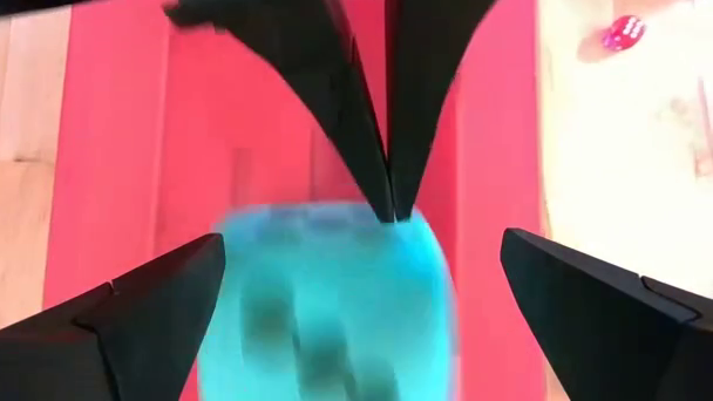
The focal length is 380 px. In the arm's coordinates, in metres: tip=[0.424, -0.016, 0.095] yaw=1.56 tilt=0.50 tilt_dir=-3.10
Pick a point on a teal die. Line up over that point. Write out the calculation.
Teal die: at (328, 304)
Spot straight below the gripper: (369, 251)
Offset right in the image ≈ -0.013 m
Offset up in the image ≈ -0.016 m
Image right, in the arm's axes = (cos(yaw), sin(yaw)) = (cos(1.56), sin(1.56)) = (0.011, 1.000)
Image up, in the arm's axes = (-sin(yaw), cos(yaw)) = (-1.000, 0.011)
Move = offset right * image right + offset up * image up = -0.013 * (0.011, 1.000) + (-0.016) * (-1.000, 0.011) = (0.016, -0.013) m
New position = tip + move = (0.424, -0.016) + (0.016, -0.013) = (0.440, -0.029) m
Length of the move = sqrt(0.016^2 + (-0.013)^2) = 0.021 m
Lined up already (within 0.02 m)? 0.021 >= 0.02, so no
